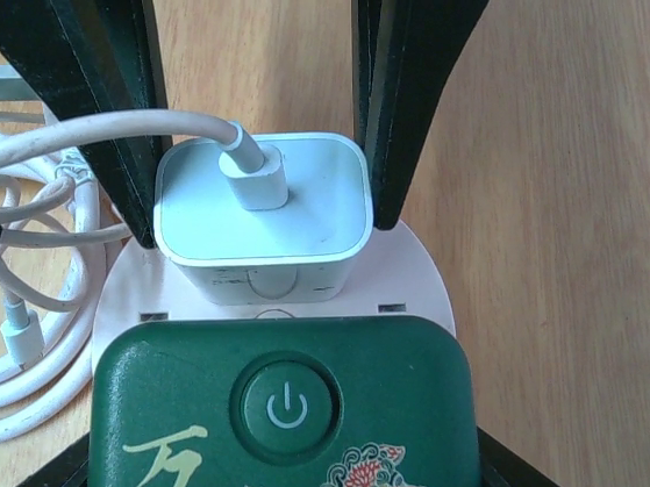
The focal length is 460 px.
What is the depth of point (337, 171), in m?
0.089
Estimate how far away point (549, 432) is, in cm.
14.6
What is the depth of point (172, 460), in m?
0.061
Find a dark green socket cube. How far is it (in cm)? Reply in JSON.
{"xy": [257, 438], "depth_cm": 6.0}
